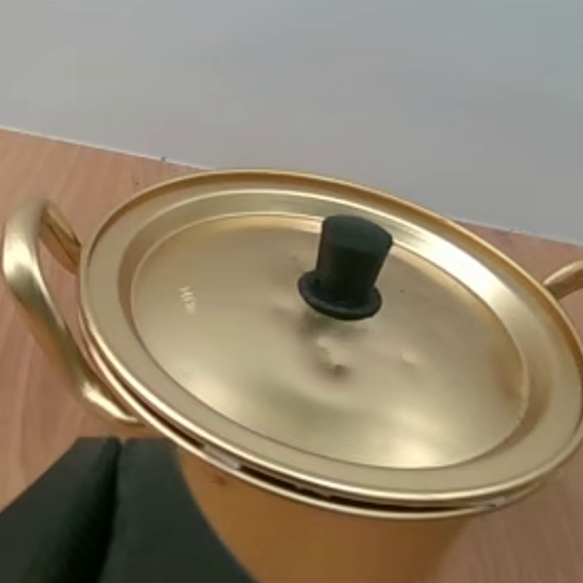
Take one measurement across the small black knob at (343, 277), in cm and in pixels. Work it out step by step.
Actual span ≈ 3.1 cm
Opposite edges: (334, 316), (358, 219)
Span in the image = √((358 - 334)² + (316 - 219)²) = 100 px
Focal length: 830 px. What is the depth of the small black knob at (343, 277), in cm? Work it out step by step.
Depth = focal length × actual span / span in the image = 830 × 3.1 / 100 = 25.7 cm
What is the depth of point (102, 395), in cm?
22.7
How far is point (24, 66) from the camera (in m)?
0.461
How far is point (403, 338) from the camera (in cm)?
25.8
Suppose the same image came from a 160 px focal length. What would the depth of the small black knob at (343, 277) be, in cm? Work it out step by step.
Depth = focal length × actual span / span in the image = 160 × 3.1 / 100 = 5.0 cm
